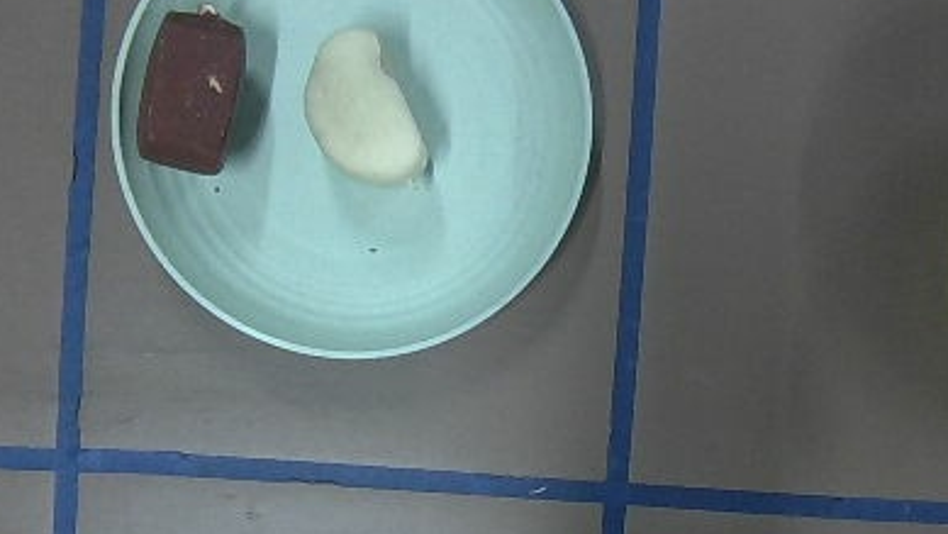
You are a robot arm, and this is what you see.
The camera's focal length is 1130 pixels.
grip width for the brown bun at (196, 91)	35 mm
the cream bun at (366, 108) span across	40 mm
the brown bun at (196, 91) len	64 mm
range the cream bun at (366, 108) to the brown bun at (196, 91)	68 mm
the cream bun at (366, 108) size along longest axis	63 mm
